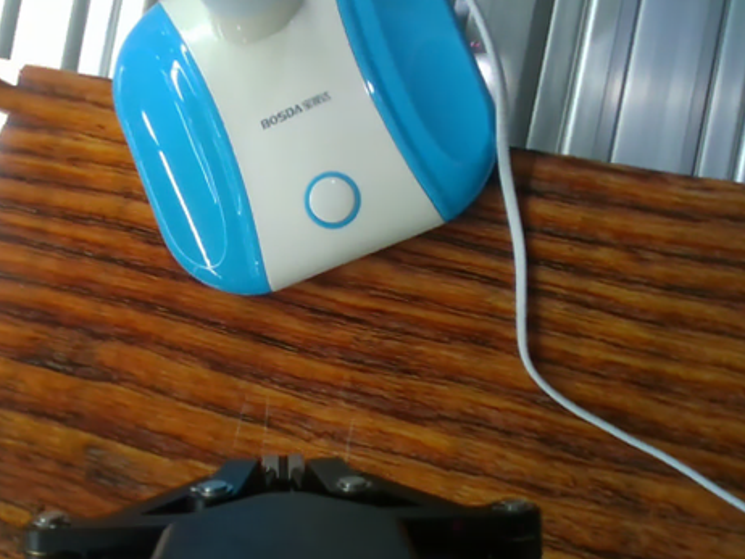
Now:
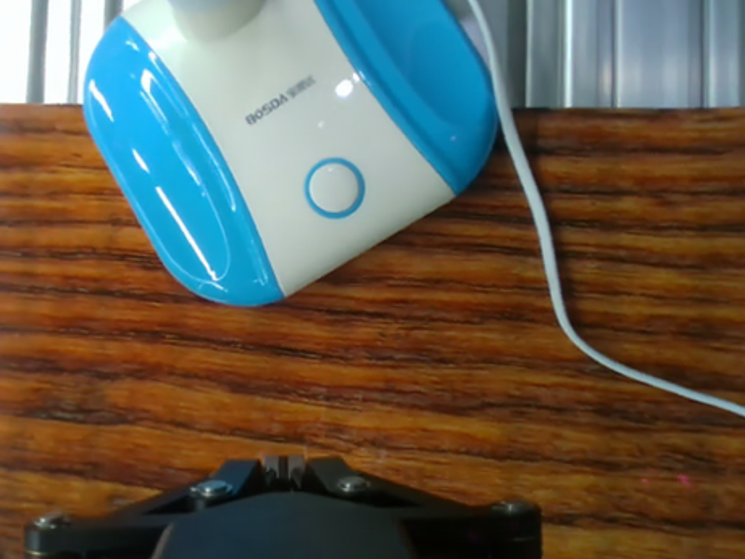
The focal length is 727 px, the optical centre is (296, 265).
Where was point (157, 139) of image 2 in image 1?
[175, 128]
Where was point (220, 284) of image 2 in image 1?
[214, 270]
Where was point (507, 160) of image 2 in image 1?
[498, 195]
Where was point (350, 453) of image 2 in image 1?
[310, 442]
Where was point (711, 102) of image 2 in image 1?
[698, 171]
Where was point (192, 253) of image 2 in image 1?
[193, 238]
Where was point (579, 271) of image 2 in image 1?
[547, 309]
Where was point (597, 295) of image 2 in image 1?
[560, 334]
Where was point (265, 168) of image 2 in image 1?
[271, 170]
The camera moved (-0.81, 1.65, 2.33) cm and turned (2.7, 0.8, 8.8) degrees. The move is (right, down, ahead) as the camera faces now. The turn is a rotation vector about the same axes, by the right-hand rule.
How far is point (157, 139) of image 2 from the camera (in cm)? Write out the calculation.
Same point in image 1: (175, 128)
Lens distortion: small
Without the rotation = (175, 128) rotated by (-2.7, -0.8, -8.8) degrees = (149, 183)
Disparity in y = 183 − 139 = 44 px
Pixels from centre = 183 − 265 = -82 px
Depth = (focal length × move down − pixels from centre × move ahead) / disparity = (727 × 1.65 − (-82) × 2.33) / 44 = (1199.55 − (-191.06)) / 44 = 1390.61 / 44 = 31.6 cm
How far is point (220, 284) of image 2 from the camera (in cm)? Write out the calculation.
Same point in image 1: (214, 270)
Lens distortion: small
Without the rotation = (214, 270) rotated by (-2.7, -0.8, -8.8) degrees = (208, 318)
Disparity in y = 318 − 284 = 34 px
Pixels from centre = 318 − 265 = 53 px
Depth = (focal length × move down − pixels from centre × move ahead) / disparity = (727 × 1.65 − 53 × 2.33) / 34 = (1199.55 − 123.49) / 34 = 1076.06 / 34 = 31.6 cm
